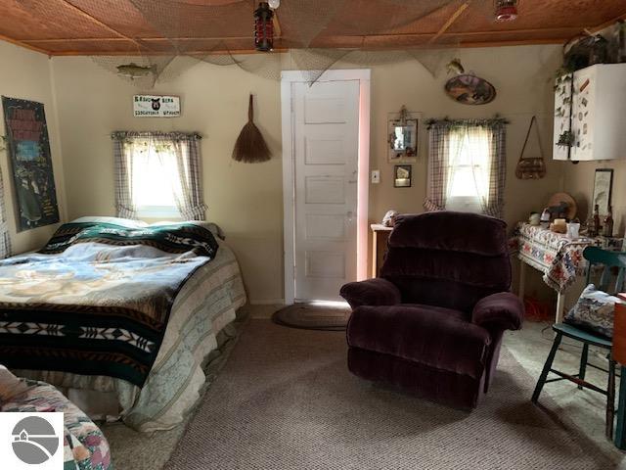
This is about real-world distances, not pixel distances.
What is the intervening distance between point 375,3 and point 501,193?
2.13 metres

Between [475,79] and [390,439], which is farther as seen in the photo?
[475,79]

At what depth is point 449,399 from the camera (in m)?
2.46

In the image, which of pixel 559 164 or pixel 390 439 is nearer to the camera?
pixel 390 439

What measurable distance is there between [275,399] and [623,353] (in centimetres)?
179

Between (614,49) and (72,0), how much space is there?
140 inches

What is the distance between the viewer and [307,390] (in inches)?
109

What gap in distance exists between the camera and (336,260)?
14.0 ft

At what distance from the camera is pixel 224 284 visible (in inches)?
141

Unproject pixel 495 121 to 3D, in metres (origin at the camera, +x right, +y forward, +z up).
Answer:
(1.58, 3.94, 0.98)

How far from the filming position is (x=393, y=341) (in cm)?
255

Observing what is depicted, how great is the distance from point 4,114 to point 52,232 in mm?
1130

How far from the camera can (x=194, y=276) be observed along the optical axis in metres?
3.05

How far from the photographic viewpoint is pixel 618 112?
3088 mm

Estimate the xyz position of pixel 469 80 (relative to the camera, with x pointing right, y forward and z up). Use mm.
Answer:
(1353, 3930, 1328)

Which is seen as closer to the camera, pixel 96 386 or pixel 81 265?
pixel 96 386

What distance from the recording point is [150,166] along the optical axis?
13.9ft

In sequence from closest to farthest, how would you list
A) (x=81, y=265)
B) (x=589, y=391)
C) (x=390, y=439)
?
(x=390, y=439) → (x=589, y=391) → (x=81, y=265)

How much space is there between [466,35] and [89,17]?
9.09ft

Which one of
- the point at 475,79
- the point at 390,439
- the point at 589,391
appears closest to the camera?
the point at 390,439

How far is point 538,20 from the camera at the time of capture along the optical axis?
3.27 meters

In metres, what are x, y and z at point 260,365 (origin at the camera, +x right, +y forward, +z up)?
(-0.36, 3.10, -0.89)

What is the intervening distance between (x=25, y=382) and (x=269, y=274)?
2.78 m
